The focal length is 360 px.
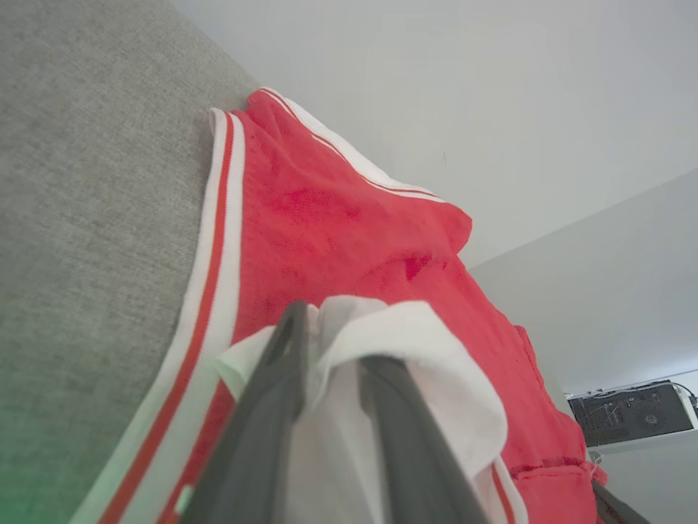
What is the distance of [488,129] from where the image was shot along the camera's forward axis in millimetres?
471

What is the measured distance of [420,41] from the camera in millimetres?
390

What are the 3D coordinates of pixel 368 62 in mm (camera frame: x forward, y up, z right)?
(410, 236, 24)

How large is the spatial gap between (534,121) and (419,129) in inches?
5.70

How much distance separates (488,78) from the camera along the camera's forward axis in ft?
1.373

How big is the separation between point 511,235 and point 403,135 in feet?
0.938

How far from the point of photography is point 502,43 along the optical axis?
0.385 meters

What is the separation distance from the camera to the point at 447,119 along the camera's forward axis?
1.518ft

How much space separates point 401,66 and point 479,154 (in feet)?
0.560

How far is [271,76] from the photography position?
427 millimetres

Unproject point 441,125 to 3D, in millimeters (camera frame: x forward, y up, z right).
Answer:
(470, 182, 124)

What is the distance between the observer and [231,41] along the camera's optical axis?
39.6 cm

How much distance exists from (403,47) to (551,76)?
0.176 meters

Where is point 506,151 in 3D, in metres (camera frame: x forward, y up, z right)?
(0.496, 0.155, 0.220)

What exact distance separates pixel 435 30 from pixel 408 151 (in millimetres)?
157

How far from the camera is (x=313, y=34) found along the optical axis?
0.388 m

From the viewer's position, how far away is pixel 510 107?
0.443 meters

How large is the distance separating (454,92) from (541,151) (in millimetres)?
159
